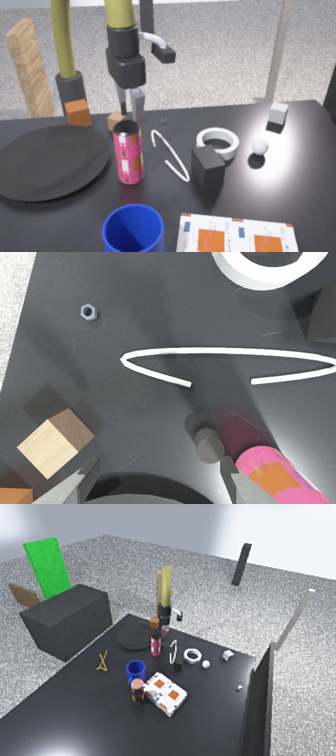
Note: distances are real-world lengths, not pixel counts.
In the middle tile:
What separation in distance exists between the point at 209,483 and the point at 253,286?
0.630ft

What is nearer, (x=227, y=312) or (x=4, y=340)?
(x=227, y=312)

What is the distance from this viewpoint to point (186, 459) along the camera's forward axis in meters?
0.230

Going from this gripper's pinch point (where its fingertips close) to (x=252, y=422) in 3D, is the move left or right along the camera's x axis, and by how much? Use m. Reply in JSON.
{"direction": "right", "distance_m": 0.088}

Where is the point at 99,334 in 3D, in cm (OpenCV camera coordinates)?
(-6.6, -4.2, 22.0)

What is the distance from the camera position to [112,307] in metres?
0.217

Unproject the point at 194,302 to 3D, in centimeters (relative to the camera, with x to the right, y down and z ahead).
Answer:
(2.5, -7.0, 21.2)

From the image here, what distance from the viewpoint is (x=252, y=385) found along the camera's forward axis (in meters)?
0.218

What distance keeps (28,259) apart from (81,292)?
0.936 metres

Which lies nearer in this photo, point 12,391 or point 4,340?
point 12,391

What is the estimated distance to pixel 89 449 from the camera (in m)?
0.234

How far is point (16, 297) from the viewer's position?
936 mm

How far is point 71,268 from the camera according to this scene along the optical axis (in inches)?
8.44

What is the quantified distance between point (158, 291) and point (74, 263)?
0.082 m

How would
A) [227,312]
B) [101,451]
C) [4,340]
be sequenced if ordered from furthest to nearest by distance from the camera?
1. [4,340]
2. [101,451]
3. [227,312]

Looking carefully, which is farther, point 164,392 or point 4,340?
point 4,340

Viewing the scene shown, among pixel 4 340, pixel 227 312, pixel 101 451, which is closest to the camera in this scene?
pixel 227 312

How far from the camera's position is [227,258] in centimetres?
18.4

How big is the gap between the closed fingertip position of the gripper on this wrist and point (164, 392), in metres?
0.079

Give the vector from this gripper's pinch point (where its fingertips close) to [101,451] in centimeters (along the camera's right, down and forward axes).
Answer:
(-6.3, 1.4, 7.4)

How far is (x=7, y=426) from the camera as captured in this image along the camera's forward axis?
23.5cm

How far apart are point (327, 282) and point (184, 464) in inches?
8.47

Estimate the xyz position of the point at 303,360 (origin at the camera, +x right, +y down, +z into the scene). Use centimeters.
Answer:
(12.7, -1.6, 21.4)

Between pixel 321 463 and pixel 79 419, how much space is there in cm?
24.3

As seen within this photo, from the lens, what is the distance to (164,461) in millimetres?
231

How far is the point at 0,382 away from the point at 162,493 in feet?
3.393
